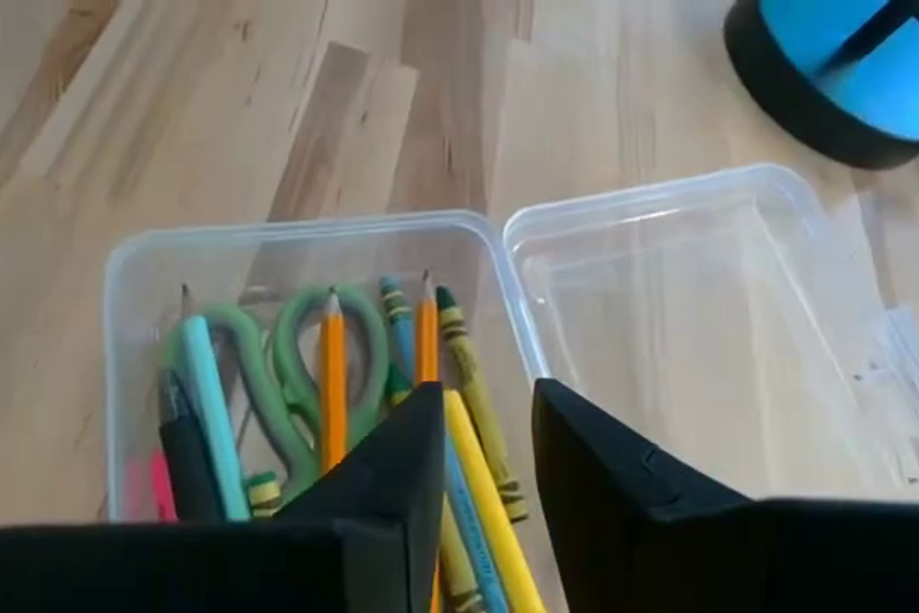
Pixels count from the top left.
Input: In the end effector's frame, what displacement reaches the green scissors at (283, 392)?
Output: 5.7 centimeters left; 3.0 centimeters down; 5.7 centimeters forward.
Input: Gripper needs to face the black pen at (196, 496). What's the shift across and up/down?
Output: 7.3 centimeters left; 4.2 centimeters down.
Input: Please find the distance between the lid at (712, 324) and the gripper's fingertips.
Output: Roughly 18.4 centimeters.
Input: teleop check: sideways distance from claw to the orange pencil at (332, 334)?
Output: 4.4 centimeters left.
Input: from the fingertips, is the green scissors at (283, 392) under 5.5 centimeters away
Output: Nope.
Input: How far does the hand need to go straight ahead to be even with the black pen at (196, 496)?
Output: Roughly 2.3 centimeters.
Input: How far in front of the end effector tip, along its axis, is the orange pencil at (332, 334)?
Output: Roughly 7.3 centimeters.
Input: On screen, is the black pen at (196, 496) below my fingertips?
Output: Yep.
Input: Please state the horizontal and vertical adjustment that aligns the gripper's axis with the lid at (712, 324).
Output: 11.7 centimeters right; 3.9 centimeters down.
